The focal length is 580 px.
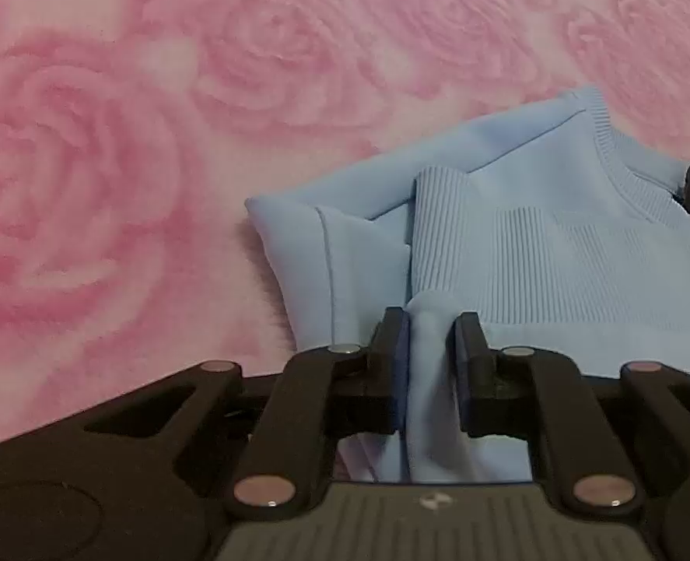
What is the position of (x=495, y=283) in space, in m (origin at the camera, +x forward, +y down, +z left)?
(0.180, 0.001, -0.047)

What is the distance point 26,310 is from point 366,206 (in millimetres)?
108

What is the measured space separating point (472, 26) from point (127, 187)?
219mm

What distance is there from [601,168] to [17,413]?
0.24 m

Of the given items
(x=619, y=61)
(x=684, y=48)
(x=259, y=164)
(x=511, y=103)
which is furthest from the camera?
(x=684, y=48)

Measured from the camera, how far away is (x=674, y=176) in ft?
0.88

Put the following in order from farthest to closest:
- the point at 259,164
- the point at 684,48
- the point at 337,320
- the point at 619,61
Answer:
the point at 684,48, the point at 619,61, the point at 259,164, the point at 337,320

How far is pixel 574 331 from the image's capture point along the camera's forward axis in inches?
6.99

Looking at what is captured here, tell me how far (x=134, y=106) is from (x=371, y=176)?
0.08 m

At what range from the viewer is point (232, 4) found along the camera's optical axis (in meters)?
0.23

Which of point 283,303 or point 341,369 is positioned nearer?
point 341,369

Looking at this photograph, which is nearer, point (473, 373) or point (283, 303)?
point (473, 373)

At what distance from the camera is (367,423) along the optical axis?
0.10m

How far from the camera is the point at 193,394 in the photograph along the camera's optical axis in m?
0.09

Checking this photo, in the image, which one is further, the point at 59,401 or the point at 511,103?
the point at 511,103

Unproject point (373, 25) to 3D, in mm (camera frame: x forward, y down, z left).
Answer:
(258, -120, -11)

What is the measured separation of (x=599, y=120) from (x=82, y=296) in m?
0.23

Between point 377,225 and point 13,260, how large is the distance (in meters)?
0.11

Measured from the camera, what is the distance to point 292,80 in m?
0.22

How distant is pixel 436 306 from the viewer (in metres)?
0.16

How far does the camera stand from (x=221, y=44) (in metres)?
0.21

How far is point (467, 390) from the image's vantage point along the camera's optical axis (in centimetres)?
10.2

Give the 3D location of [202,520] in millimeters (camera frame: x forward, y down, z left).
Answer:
(60, 27, 16)
